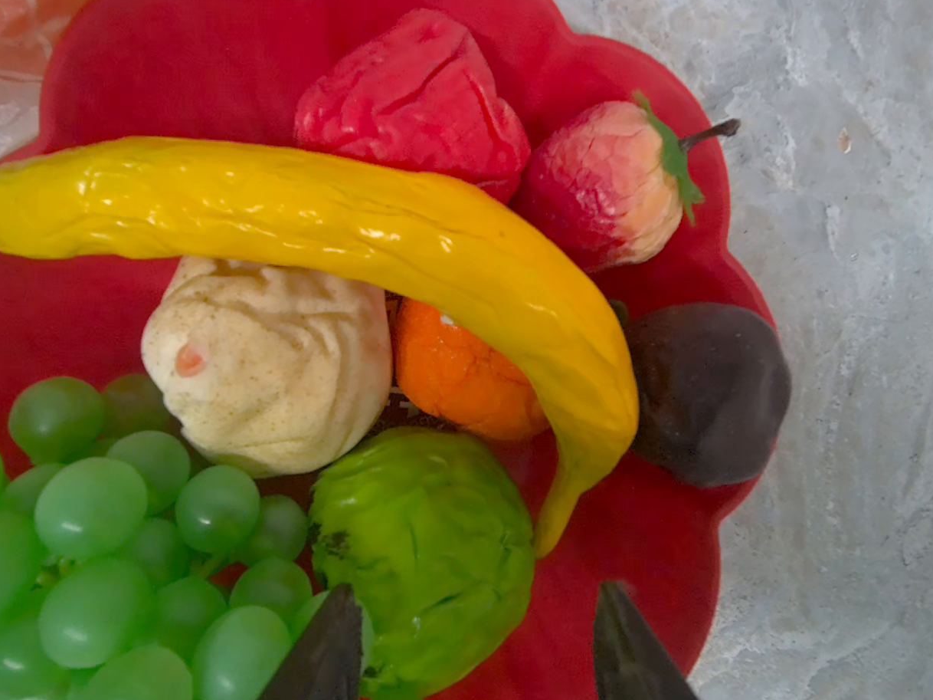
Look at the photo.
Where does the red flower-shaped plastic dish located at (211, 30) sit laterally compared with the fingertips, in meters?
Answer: Left 0.083 meters
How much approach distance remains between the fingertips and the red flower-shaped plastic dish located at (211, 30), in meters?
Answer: 0.114 meters
